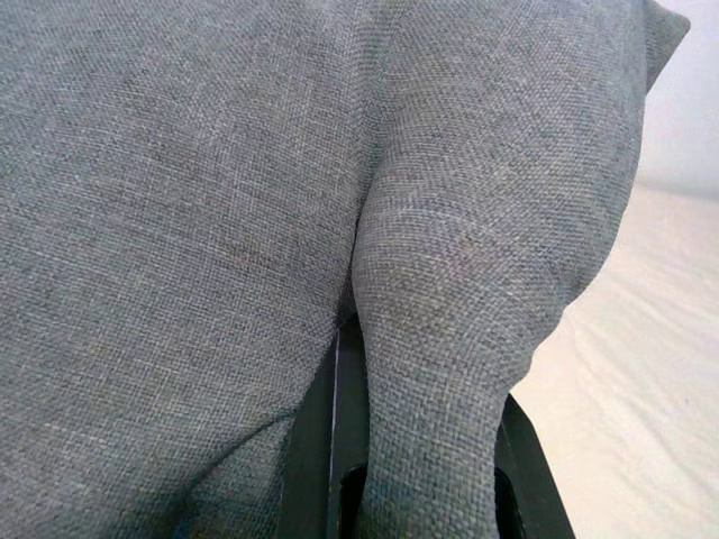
the point at (369, 330) camera range: 7.5 cm
the point at (23, 387) camera range: 7.0 cm
the point at (340, 493) camera range: 6.0 cm
the point at (667, 249) camera range: 60.9 cm
